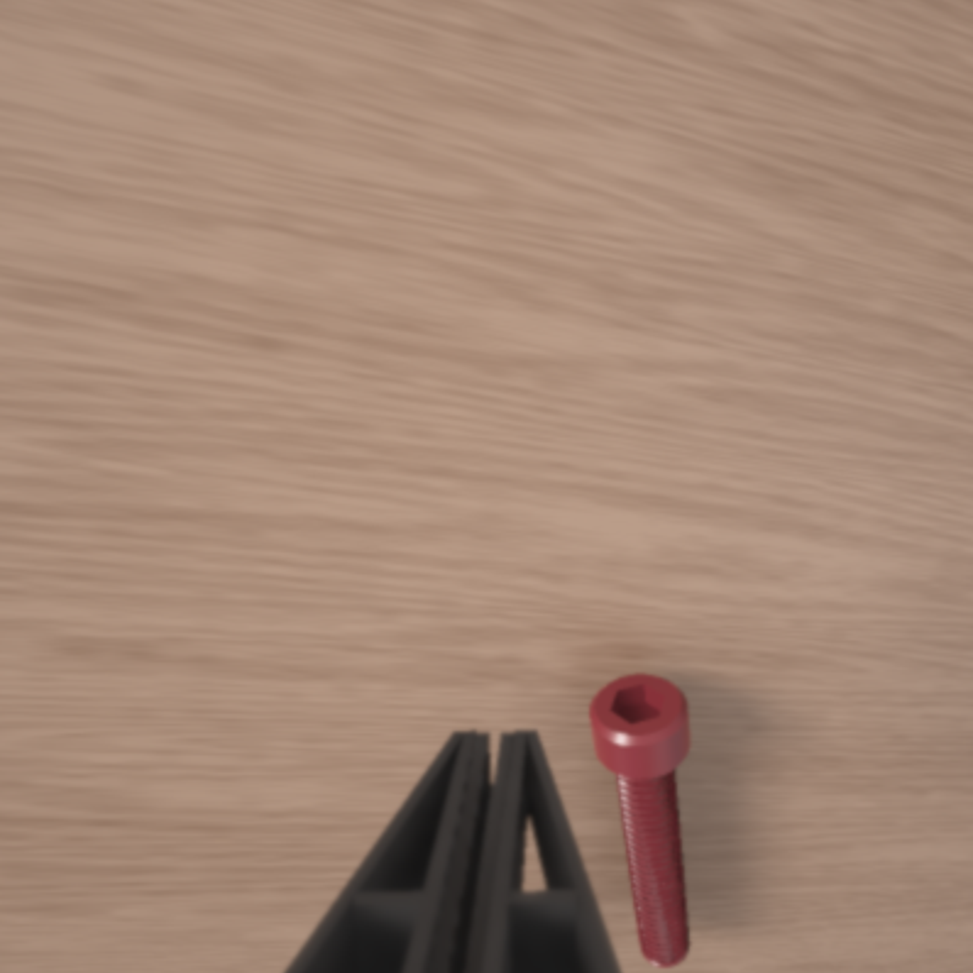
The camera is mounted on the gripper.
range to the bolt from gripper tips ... 11.9cm
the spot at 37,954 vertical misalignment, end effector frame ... down: 10.9cm
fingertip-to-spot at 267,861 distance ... 14.5cm
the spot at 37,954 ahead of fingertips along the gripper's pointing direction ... 8.1cm
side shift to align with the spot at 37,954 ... left: 12.8cm
